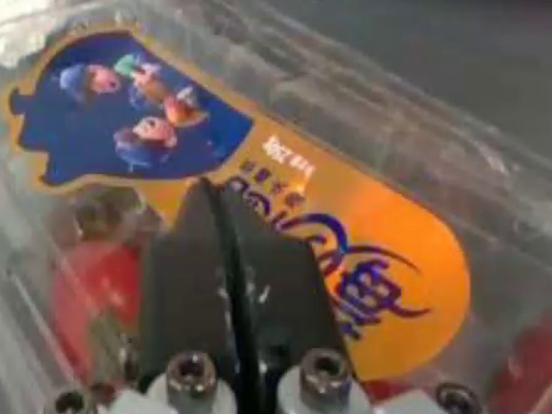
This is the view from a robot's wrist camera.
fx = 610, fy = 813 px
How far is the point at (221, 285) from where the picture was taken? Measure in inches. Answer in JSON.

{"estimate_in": 4.5}

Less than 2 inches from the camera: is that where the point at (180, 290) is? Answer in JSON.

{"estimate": false}

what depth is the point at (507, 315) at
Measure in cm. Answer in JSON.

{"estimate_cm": 16.5}

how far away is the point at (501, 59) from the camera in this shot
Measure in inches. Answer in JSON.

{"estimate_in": 9.6}

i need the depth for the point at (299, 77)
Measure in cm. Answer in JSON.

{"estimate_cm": 24.4}

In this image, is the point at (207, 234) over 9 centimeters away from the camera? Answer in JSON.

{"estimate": true}

